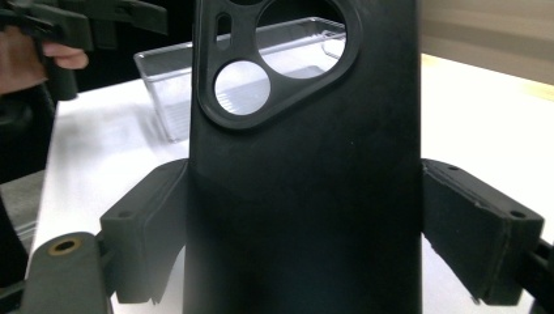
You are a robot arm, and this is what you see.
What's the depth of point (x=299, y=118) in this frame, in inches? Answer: 3
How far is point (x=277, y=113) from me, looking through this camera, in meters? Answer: 0.08
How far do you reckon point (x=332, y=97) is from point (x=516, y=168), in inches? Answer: 10
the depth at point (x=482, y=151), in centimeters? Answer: 26
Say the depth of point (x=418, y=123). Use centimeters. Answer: 8
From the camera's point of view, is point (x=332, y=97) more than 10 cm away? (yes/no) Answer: no
